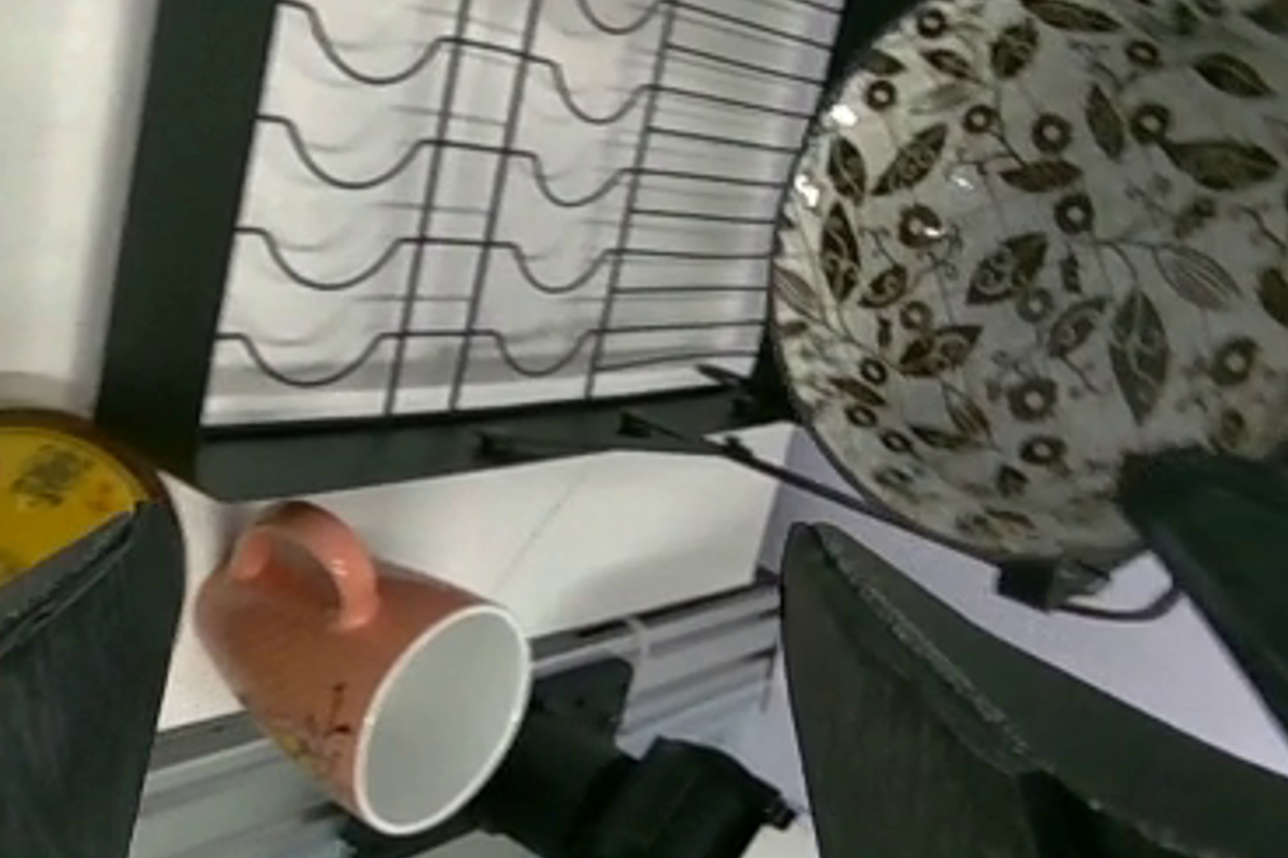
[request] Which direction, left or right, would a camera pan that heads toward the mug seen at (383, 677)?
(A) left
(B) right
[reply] (A) left
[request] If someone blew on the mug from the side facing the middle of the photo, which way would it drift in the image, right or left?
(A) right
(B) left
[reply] (B) left
